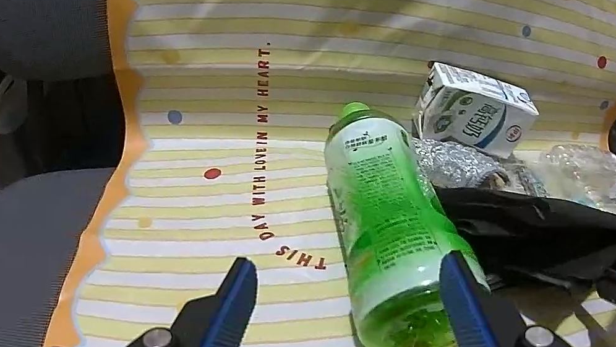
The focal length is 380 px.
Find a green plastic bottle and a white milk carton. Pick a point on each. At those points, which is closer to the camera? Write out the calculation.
Green plastic bottle: pixel (385, 230), depth ≈ 18.5 cm
White milk carton: pixel (479, 116), depth ≈ 34.4 cm
Compare the depths: 18.5 < 34.4
Closer: green plastic bottle
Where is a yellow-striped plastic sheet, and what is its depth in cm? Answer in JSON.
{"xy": [286, 13], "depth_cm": 30.1}
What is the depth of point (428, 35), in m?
0.324
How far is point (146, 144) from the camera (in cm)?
34.4
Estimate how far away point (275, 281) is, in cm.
23.4
